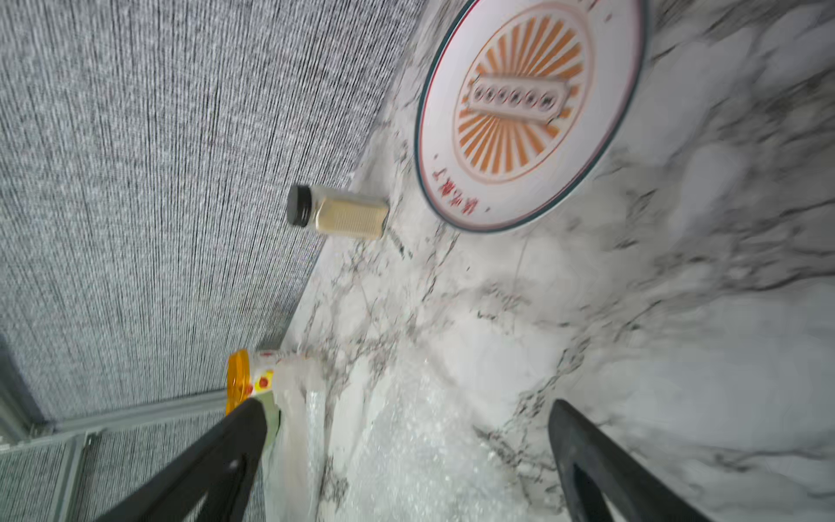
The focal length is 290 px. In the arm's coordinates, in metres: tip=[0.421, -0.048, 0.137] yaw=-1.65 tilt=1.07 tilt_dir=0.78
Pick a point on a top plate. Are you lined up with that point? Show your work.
Top plate: pixel (532, 80)
Going straight down, the gripper lands at: (585, 369)
Error right in the image ≈ -0.018 m
Error up in the image ≈ 0.178 m
Image right, in the arm's axes = (cos(yaw), sin(yaw)) = (cos(-1.65), sin(-1.65)) = (-0.079, -0.997)
Image up, in the arm's axes = (-sin(yaw), cos(yaw)) = (0.997, -0.079)
Move = error right · image right + error up · image up = -0.018 · (-0.079, -0.997) + 0.178 · (0.997, -0.079) = (0.179, 0.004) m
Target = tip + move = (0.421, -0.048) + (0.179, 0.004) = (0.600, -0.044) m
Length of the move = √(0.179² + 0.004²) = 0.179 m
Lined up (within 0.02 m)? 0.179 ≥ 0.02, so no
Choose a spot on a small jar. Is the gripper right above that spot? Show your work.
Small jar: pixel (332, 211)
Going straight down, the gripper lands at: (585, 369)
Error right in the image ≈ -0.206 m
Error up in the image ≈ 0.120 m
Image right, in the arm's axes = (cos(yaw), sin(yaw)) = (cos(-1.65), sin(-1.65)) = (-0.079, -0.997)
Image up, in the arm's axes = (-sin(yaw), cos(yaw)) = (0.997, -0.079)
Move = error right · image right + error up · image up = -0.206 · (-0.079, -0.997) + 0.120 · (0.997, -0.079) = (0.136, 0.196) m
Target = tip + move = (0.421, -0.048) + (0.136, 0.196) = (0.557, 0.148) m
Length of the move = √(0.136² + 0.196²) = 0.239 m
Lined up (within 0.02 m)? 0.239 ≥ 0.02, so no
